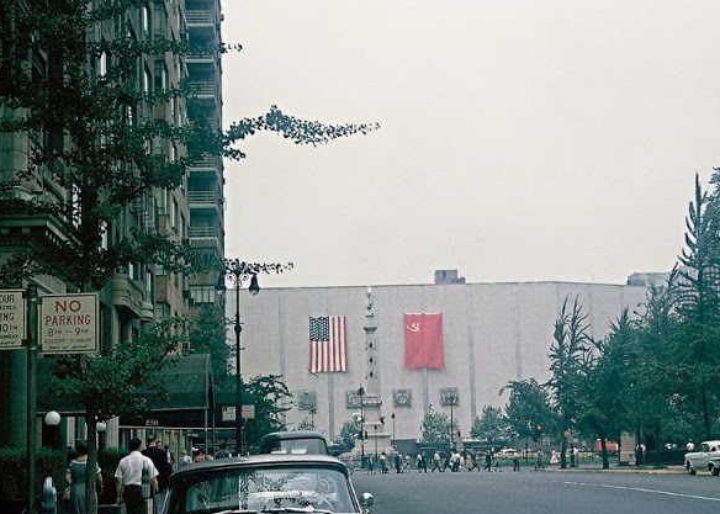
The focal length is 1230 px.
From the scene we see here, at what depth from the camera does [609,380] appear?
253ft

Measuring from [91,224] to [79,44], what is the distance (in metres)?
2.53

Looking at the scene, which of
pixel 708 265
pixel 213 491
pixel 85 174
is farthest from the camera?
pixel 708 265

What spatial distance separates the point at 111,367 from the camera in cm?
1631

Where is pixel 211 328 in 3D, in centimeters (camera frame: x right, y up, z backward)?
(-752, -362, -6210)

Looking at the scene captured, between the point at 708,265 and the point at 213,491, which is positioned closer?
the point at 213,491

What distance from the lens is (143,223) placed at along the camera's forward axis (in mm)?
40954

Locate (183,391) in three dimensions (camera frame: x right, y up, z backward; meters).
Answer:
(-4.25, -3.23, -29.47)

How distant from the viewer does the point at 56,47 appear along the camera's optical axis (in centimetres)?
1685

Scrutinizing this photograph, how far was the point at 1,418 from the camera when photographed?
927 inches

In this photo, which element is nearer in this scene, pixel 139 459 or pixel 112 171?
pixel 112 171

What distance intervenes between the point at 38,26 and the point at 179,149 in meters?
42.9

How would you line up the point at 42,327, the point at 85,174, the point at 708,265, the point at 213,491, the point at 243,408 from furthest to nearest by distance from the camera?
1. the point at 708,265
2. the point at 243,408
3. the point at 85,174
4. the point at 42,327
5. the point at 213,491

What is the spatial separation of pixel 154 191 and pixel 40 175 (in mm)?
23808

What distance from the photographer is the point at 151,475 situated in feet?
71.8

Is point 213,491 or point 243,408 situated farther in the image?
point 243,408

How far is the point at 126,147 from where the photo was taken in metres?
17.0

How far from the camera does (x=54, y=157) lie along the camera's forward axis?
57.3 feet

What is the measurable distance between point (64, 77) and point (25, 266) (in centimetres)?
342

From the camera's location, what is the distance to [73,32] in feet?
55.0

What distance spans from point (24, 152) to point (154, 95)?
5931 mm

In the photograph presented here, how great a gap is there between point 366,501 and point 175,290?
158ft

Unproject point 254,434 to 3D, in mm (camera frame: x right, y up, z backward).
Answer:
(-6456, -10873, -75070)
